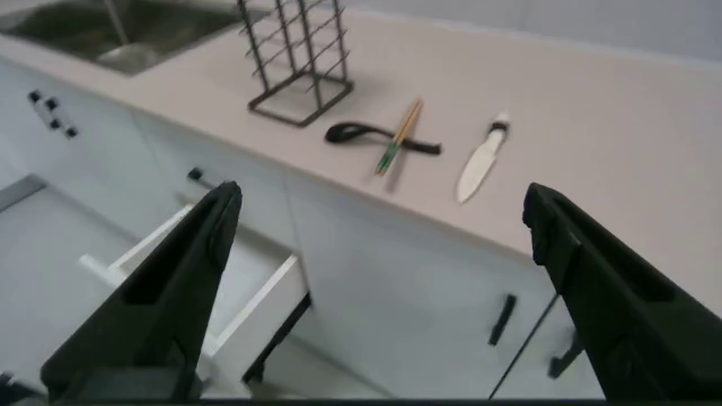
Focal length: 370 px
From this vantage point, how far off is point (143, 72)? 73.6 centimetres
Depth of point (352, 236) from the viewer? 55.2 centimetres
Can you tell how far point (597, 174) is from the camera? 47.2 centimetres
